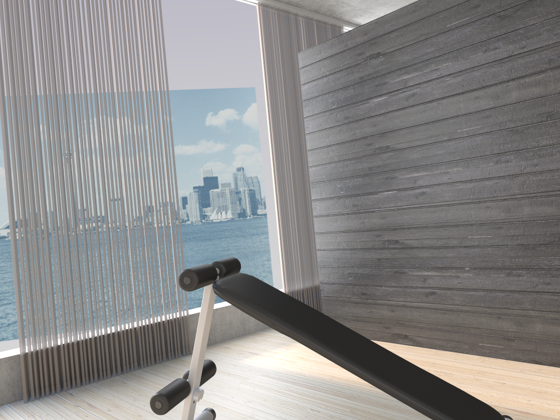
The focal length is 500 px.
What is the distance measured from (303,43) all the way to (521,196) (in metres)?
2.63

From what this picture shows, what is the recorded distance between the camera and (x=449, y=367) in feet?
8.98

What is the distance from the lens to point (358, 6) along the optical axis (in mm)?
4585

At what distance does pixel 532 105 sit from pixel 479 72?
0.36 m

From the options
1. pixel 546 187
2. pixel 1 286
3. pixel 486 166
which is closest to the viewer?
pixel 546 187

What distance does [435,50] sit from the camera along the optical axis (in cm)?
298

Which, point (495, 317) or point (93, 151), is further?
point (93, 151)

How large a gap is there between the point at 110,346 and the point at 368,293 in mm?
1745

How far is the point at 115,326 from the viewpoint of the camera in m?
3.17

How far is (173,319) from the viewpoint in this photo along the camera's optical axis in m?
3.45

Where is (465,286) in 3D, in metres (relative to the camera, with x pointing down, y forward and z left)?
(0.45, 2.93, -1.09)

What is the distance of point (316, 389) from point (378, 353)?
2.72 feet

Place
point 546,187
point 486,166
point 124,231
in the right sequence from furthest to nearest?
point 124,231, point 486,166, point 546,187

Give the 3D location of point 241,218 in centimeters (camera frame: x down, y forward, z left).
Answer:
(56, 3309, 254)

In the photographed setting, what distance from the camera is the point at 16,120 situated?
2873 millimetres

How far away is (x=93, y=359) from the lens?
3068mm

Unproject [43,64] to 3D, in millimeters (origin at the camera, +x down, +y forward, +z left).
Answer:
(-875, 2998, 1424)

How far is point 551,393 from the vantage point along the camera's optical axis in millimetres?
2257

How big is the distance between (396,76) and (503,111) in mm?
740

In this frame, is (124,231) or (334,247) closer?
(124,231)

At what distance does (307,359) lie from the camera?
10.3 feet

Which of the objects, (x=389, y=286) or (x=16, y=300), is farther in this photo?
(x=389, y=286)

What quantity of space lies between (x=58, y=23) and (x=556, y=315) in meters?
3.32
